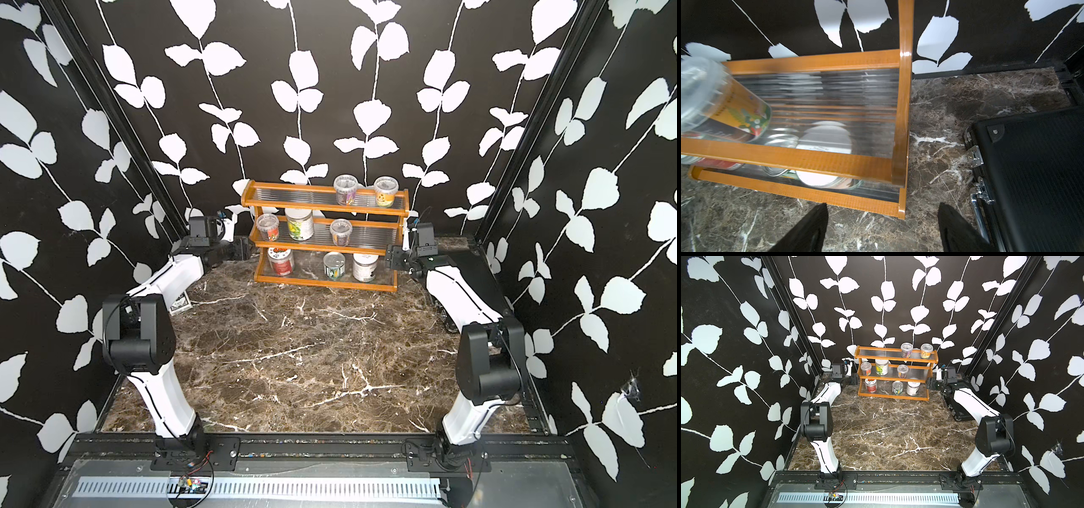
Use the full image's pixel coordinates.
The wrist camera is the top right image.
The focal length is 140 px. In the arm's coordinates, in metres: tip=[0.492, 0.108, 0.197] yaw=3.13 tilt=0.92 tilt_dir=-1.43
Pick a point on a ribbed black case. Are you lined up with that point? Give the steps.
Ribbed black case: at (1034, 174)
Spot straight below the gripper: (899, 205)
Offset right in the picture ≈ 0.181 m
Offset up in the picture ≈ 0.036 m
Picture right, in the arm's axes = (cos(yaw), sin(yaw)) = (cos(3.13), sin(3.13)) = (-1.000, 0.012)
Picture up, in the arm's axes = (-sin(yaw), cos(yaw)) = (-0.012, -1.000)
Move = offset right · picture right + offset up · picture up = 0.181 · (-1.000, 0.012) + 0.036 · (-0.012, -1.000) = (-0.181, -0.034) m
Goal = tip + move = (0.492, 0.108) + (-0.181, -0.034) = (0.311, 0.074) m
Distance to move = √((-0.181)² + (-0.034)²) = 0.184 m
Lined up (within 0.02 m)? 0.184 ≥ 0.02, so no
